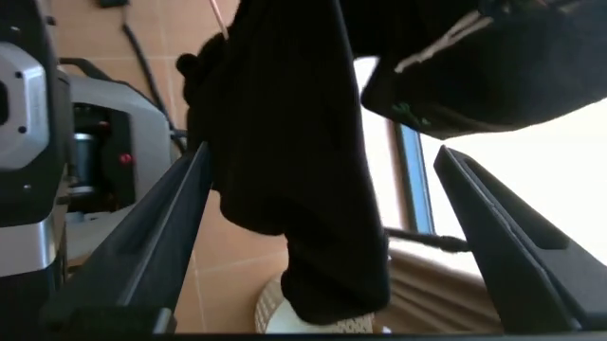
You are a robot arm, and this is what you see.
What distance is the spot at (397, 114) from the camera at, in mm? It's roughly 705mm from the lens.
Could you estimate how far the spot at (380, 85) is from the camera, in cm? It's roughly 64.5cm from the lens.
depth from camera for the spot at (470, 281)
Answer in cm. The camera is 91.8cm from the spot at (470, 281).
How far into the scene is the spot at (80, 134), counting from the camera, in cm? I'd say 87.1cm.
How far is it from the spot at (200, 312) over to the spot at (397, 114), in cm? I get 101.9cm.
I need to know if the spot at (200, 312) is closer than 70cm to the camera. nope
